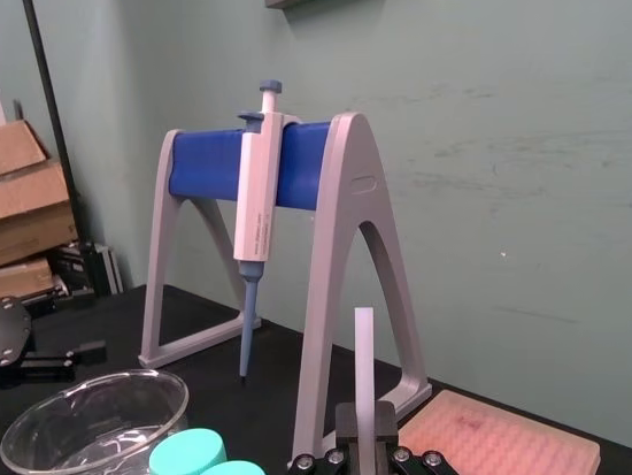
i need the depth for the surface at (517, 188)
The depth is 63.0 centimeters.
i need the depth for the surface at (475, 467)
The depth is 27.5 centimeters.
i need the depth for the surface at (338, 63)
The depth is 79.9 centimeters.
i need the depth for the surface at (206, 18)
The depth is 102.0 centimeters.
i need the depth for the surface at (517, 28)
The depth is 58.6 centimeters.
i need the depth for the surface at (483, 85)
The depth is 63.3 centimeters.
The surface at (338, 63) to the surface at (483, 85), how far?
Best guess: 27.2 centimeters.
